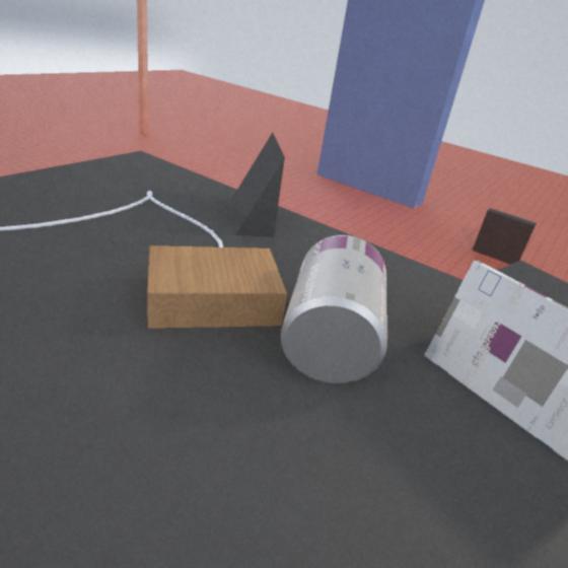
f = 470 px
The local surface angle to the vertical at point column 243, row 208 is 25 deg.
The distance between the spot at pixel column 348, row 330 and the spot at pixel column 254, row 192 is 276 mm.
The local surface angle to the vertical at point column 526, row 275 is 90 deg.
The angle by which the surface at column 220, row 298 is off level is 89 deg.
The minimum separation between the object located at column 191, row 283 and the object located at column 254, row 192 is 94 mm.
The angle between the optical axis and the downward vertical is 59 deg.
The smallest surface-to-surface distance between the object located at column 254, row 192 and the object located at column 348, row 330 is 127 mm.
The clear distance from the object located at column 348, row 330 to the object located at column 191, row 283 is 5 mm.
